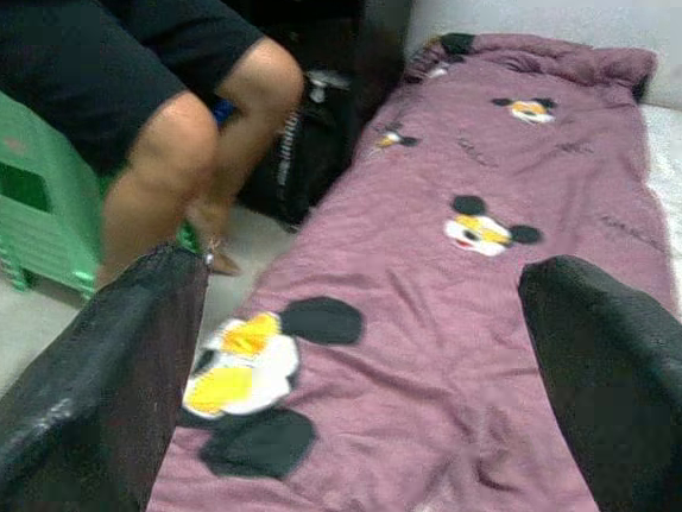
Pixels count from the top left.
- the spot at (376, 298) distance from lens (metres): 0.56
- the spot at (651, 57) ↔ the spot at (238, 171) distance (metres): 0.94
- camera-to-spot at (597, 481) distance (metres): 0.08
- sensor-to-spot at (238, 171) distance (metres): 0.98
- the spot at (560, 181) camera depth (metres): 0.82
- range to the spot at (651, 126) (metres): 1.11
